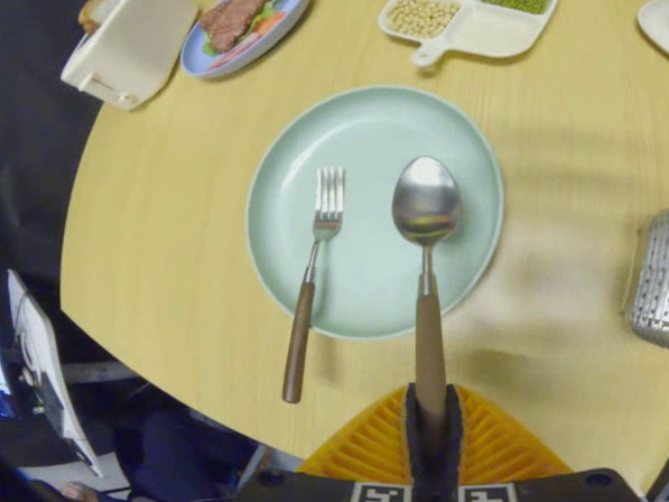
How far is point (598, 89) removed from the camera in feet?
0.67

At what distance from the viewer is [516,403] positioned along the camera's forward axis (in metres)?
0.21

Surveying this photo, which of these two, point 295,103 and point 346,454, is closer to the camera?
point 346,454

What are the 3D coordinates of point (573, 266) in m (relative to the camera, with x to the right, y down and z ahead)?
(0.159, 0.014, 0.206)

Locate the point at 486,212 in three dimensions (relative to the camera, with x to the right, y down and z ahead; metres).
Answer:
(0.101, -0.030, 0.225)

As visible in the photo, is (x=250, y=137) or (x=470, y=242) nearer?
(x=470, y=242)

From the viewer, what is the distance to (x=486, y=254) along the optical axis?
21.3 centimetres

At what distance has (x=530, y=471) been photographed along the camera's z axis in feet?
0.23

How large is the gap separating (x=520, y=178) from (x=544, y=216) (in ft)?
0.12

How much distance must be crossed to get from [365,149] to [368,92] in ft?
0.18

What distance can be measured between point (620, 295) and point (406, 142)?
20.8 centimetres

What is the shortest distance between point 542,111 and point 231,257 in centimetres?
31.1

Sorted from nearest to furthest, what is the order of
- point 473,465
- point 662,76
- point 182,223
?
point 473,465 < point 662,76 < point 182,223

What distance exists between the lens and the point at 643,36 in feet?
0.59

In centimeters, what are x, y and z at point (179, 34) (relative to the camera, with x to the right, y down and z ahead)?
(-27.7, -35.6, 41.7)

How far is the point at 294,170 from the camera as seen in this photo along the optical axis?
30.5 centimetres

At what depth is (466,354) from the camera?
0.764ft

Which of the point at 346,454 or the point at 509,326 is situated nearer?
the point at 346,454

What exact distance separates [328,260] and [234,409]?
0.684 ft

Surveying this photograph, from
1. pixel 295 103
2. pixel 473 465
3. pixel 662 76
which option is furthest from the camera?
pixel 295 103

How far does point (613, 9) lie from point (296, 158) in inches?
14.23

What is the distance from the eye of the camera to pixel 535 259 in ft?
0.72

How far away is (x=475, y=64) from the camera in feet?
0.84
